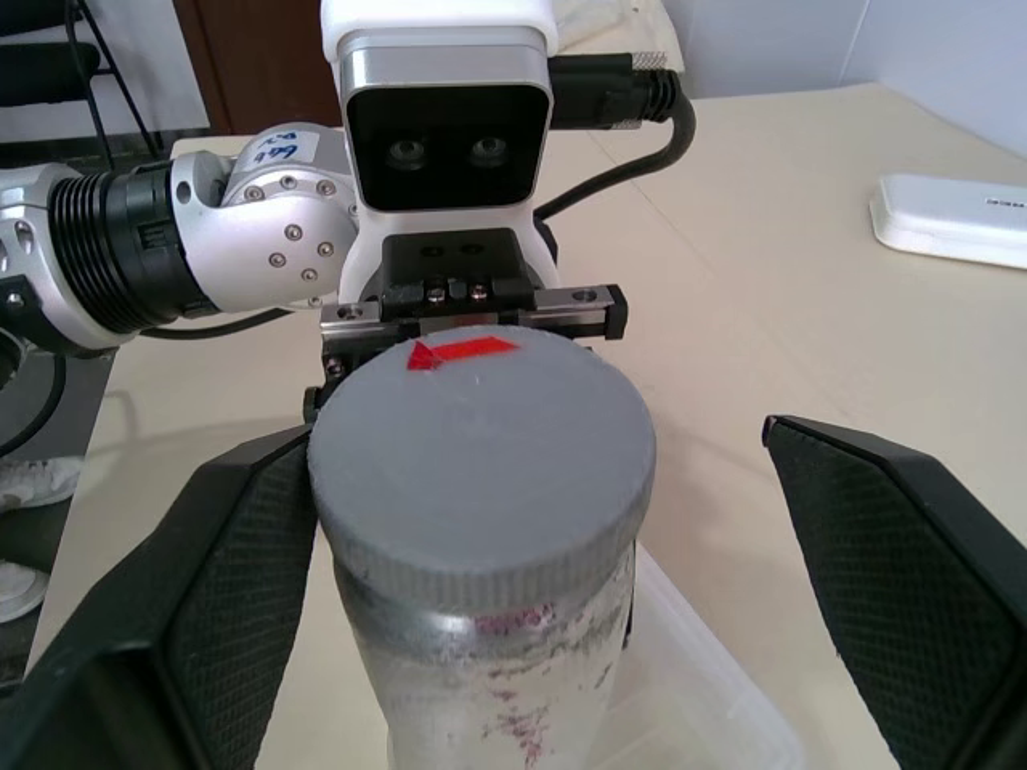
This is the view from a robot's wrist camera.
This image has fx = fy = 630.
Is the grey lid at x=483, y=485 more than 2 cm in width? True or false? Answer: true
